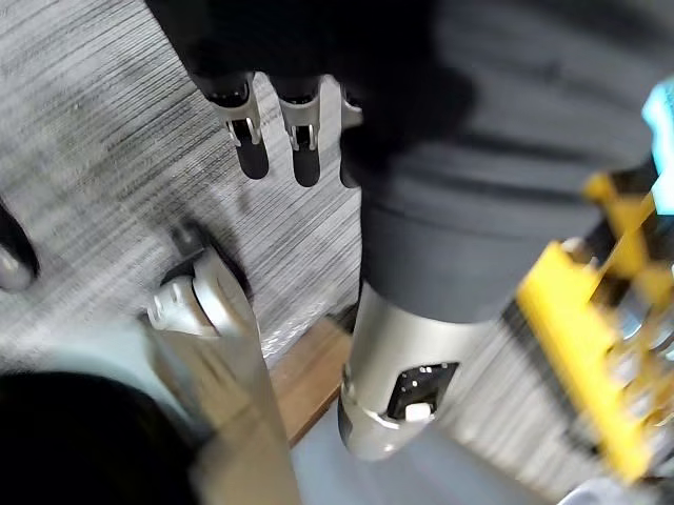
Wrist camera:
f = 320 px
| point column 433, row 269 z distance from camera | 6.3 centimetres |
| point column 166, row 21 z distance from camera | 7.8 centimetres |
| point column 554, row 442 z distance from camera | 111.2 centimetres |
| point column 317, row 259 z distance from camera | 63.2 centimetres |
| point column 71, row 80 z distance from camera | 45.3 centimetres |
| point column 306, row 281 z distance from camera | 62.7 centimetres |
